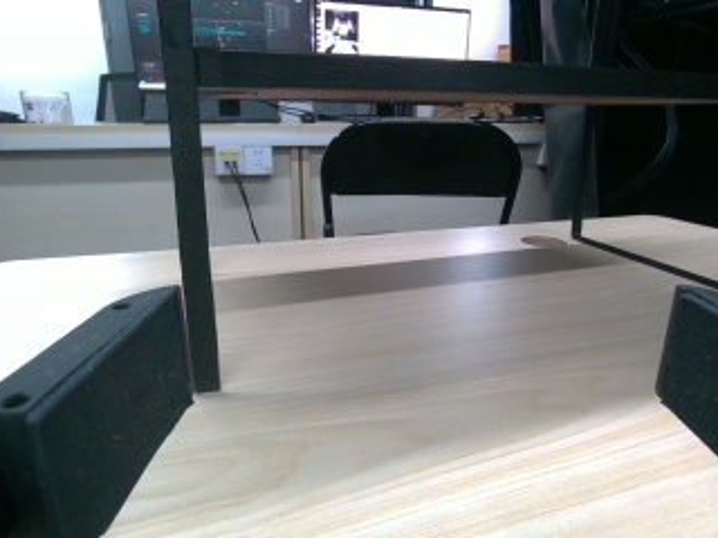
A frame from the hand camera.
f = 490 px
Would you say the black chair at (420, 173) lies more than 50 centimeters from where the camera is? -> Yes.
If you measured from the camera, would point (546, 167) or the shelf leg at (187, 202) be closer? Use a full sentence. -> In this photo, of point (546, 167) and the shelf leg at (187, 202), the one closer to the camera is the shelf leg at (187, 202).
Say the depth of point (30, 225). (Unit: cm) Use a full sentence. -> The estimated depth of point (30, 225) from the camera is 135.7 centimeters.
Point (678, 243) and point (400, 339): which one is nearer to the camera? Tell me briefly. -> Depth-wise, of point (678, 243) and point (400, 339), the nearer is point (400, 339).
